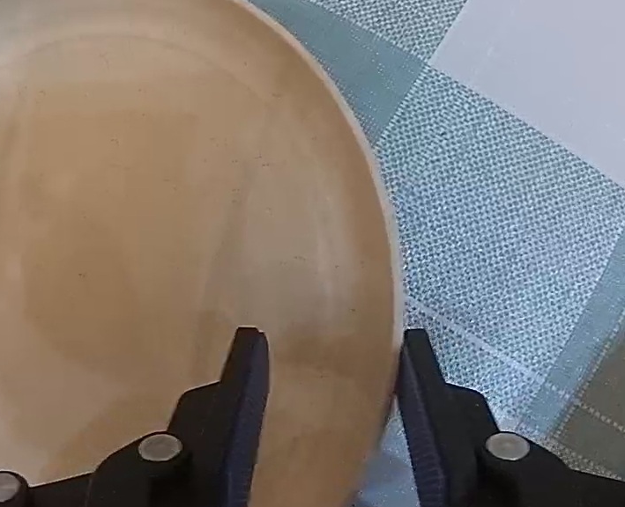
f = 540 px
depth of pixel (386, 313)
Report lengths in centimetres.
13.2 cm

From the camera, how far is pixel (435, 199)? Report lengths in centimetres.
15.3 cm

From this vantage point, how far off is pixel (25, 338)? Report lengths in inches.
6.5 in

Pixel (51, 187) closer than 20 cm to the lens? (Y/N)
Y

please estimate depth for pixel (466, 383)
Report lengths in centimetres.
14.8 cm

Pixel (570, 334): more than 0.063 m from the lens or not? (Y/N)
Y

